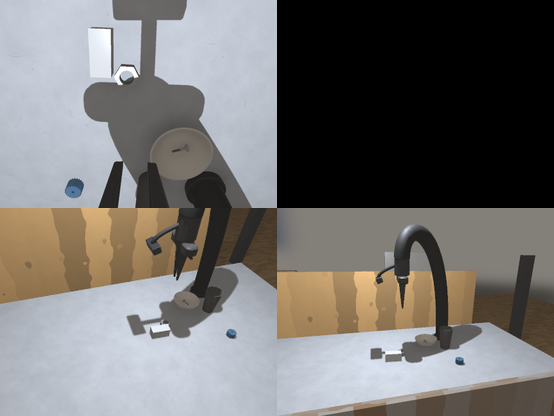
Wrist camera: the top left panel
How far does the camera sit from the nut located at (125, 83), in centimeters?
36 centimeters.

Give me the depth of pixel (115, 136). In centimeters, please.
41 centimeters.

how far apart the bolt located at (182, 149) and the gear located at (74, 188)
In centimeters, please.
About 25 centimeters.

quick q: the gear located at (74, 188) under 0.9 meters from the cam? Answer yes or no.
yes

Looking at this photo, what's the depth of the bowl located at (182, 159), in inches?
I'd estimate 17 inches.

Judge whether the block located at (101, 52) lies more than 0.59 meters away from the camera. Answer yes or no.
no

